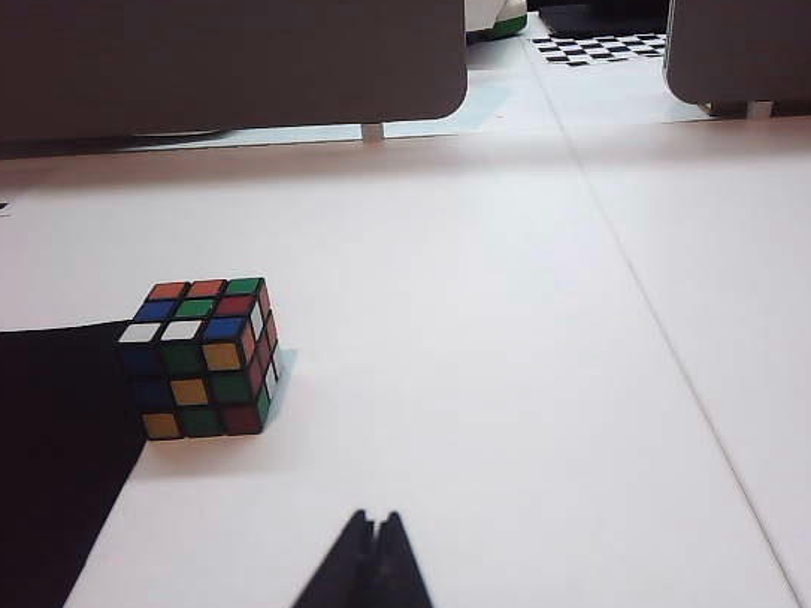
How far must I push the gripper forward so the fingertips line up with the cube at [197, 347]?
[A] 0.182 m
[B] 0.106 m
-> A
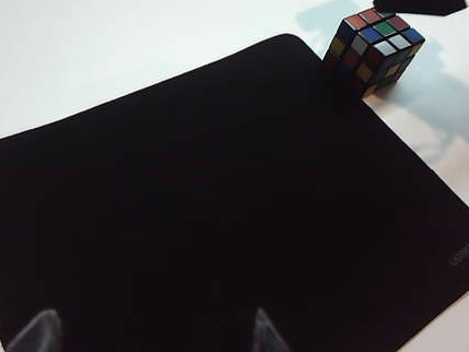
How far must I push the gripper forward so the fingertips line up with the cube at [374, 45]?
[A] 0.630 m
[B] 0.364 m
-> B
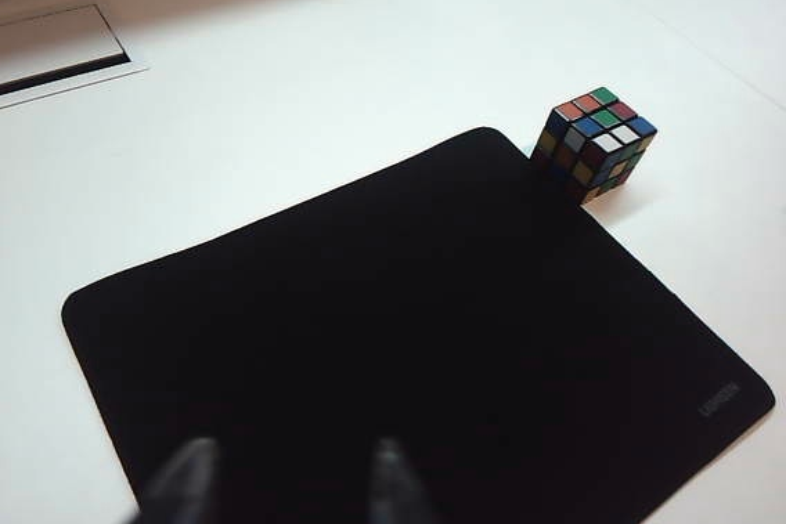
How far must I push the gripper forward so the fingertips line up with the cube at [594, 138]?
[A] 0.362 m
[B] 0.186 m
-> A
